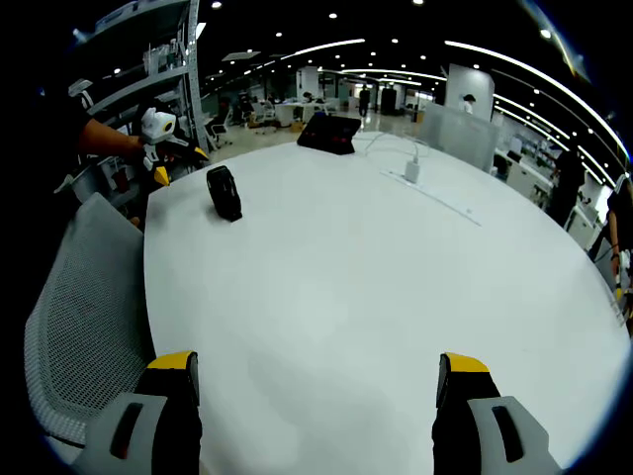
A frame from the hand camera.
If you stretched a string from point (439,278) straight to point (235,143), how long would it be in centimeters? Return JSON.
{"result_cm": 397.8}
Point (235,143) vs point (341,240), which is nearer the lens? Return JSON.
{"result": "point (341,240)"}
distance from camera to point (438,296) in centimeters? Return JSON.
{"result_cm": 23.2}
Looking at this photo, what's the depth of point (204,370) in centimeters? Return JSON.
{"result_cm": 16.8}
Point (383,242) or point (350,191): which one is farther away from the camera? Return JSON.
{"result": "point (350,191)"}
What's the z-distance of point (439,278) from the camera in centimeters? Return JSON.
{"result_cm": 25.2}
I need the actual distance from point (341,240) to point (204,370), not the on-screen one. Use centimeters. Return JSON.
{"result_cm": 24.7}
